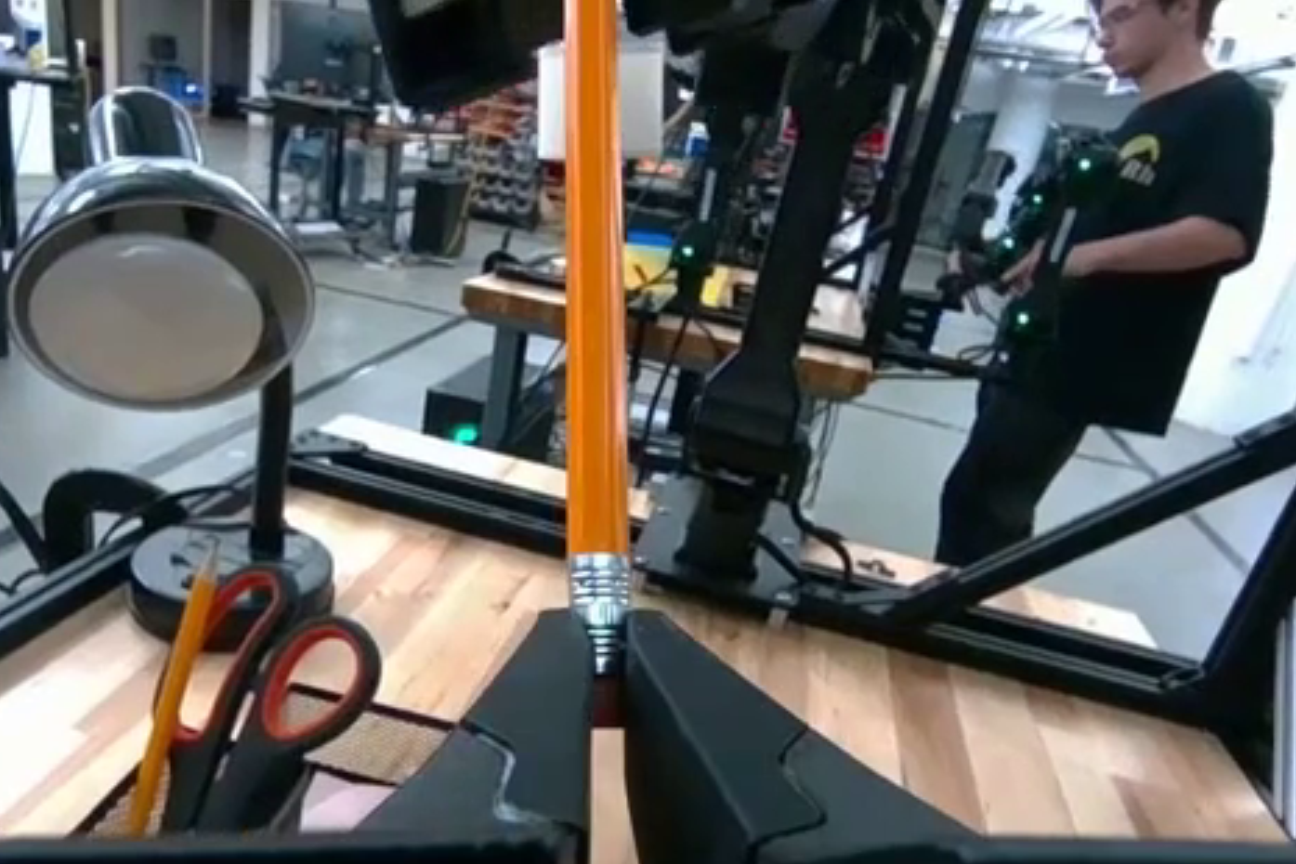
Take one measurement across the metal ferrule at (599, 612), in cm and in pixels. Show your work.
Real size ≈ 1.4 cm
Edges: (599, 553), (599, 673)
Apparent size = 673 − 553 = 120 px
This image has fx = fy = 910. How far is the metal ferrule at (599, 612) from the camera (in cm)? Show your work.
Depth = focal length × real size / apparent size = 910 × 1.4 / 120 = 10.6 cm
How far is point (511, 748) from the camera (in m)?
0.070
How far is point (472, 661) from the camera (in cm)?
56.9
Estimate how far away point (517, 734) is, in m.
0.072
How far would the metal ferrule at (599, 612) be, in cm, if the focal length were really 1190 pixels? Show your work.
Depth = focal length × real size / apparent size = 1190 × 1.4 / 120 = 13.9 cm
